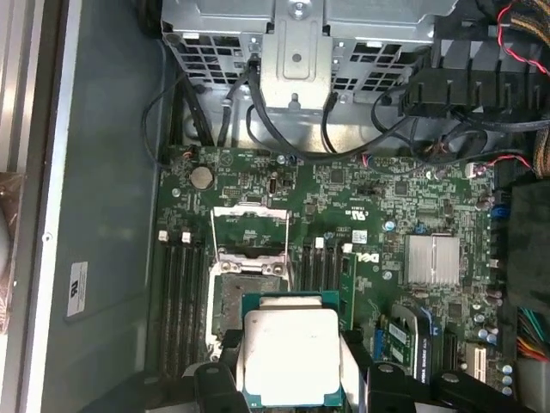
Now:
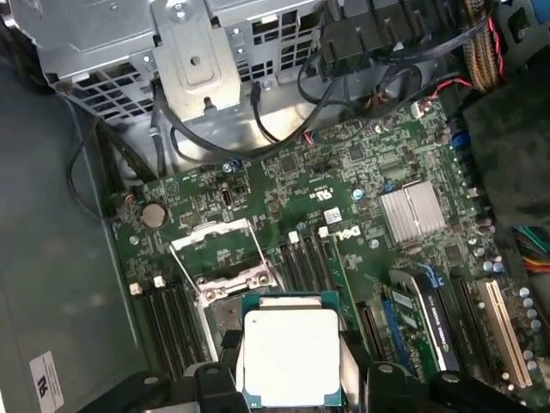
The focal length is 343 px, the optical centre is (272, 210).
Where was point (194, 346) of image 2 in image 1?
[195, 305]
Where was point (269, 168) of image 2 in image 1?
[318, 173]
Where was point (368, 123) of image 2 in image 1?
[422, 166]
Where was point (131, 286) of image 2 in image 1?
[161, 232]
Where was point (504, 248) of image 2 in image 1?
[503, 323]
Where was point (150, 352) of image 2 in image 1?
[154, 296]
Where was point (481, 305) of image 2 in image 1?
[464, 366]
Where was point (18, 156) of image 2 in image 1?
[116, 85]
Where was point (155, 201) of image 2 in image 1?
[206, 165]
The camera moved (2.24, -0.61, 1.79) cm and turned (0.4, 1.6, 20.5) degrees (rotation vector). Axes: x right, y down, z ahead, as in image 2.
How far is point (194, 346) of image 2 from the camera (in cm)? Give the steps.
Match in image 1: (195, 305)
Lens distortion: small
Corrected for the turn = (195, 305) rotated by (-0.4, -1.6, -20.5) degrees = (224, 331)
Parallax in x = 224 - 194 = 30 px
Pixels from centre = 224 - 272 = -48 px
Depth = (focal length * move right - pixels from centre * move ahead) / parallax = (343 * 2.24 - (-48) * 1.79) / 30 = (768.32 - (-85.92)) / 30 = 854.24 / 30 = 28.5 cm
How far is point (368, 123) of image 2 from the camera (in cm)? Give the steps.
Match in image 1: (422, 166)
Lens distortion: small
Corrected for the turn = (422, 166) rotated by (-0.4, -1.6, -20.5) degrees = (387, 121)
Parallax in x = 387 - 368 = 19 px
Pixels from centre = 387 - 272 = 115 px
Depth = (focal length * move right - pixels from centre * move ahead) / parallax = (343 * 2.24 - 115 * 1.79) / 19 = (768.32 - 205.85) / 19 = 562.47 / 19 = 29.6 cm
